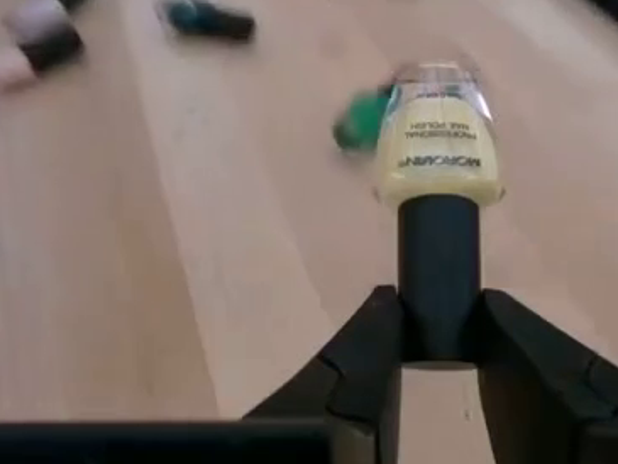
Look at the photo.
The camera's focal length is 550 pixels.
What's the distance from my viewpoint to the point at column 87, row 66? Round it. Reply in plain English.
0.33 meters.
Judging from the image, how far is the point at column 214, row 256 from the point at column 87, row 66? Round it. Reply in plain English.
Just about 0.17 meters.
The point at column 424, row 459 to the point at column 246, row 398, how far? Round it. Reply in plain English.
I'd say 0.06 meters.
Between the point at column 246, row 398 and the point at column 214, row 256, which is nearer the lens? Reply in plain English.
That's the point at column 246, row 398.
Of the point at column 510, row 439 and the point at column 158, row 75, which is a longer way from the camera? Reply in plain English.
I think the point at column 158, row 75.
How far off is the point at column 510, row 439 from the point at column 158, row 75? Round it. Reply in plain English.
About 0.30 meters, straight-line.
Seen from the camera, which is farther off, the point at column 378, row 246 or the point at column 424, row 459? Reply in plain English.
The point at column 378, row 246, it's more distant.
